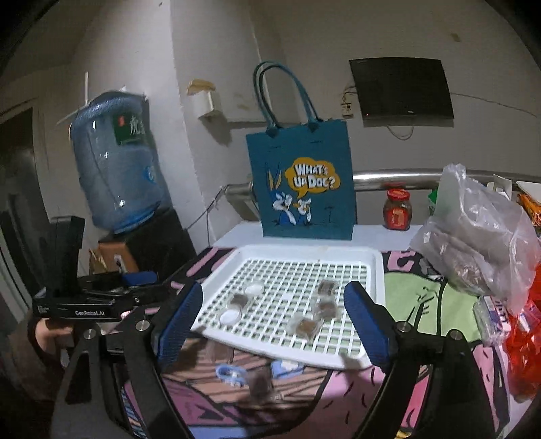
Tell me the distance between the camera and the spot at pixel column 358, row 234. 20.7 in
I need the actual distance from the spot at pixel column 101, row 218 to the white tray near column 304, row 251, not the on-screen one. 22.2 in
